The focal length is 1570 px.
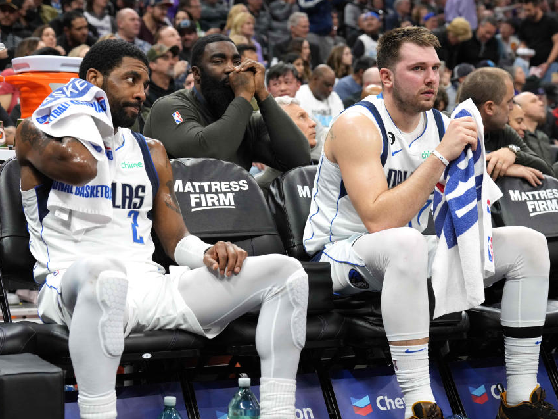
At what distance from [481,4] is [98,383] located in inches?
925

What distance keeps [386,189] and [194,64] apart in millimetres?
2497

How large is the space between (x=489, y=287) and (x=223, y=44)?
1.85 metres

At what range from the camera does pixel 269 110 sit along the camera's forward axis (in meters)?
7.88

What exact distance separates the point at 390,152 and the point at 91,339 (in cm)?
210

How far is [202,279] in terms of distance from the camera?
543 cm

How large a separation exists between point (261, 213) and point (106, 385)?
7.72ft

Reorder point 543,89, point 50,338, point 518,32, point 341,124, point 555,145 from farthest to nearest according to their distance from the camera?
point 518,32 → point 543,89 → point 555,145 → point 341,124 → point 50,338

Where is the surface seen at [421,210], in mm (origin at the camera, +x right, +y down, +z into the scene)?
(605, 6, 6655)

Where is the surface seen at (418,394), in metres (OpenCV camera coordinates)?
(0.48, 0.64, 5.40)

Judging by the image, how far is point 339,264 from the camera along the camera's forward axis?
616 centimetres

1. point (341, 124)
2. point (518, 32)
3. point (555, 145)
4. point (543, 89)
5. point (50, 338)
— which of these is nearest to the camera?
point (50, 338)

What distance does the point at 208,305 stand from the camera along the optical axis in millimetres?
5362

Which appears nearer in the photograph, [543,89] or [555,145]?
[555,145]

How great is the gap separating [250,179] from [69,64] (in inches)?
75.4

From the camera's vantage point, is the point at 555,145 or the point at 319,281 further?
the point at 555,145

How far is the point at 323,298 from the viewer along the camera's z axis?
5936mm

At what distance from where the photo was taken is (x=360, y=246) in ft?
19.2

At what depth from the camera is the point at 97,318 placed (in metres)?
4.66

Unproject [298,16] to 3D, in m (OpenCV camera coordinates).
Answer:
(0.25, -2.45, 19.94)

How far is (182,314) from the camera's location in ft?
17.7

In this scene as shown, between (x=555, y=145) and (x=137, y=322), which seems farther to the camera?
(x=555, y=145)

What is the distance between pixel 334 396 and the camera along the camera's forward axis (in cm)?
626
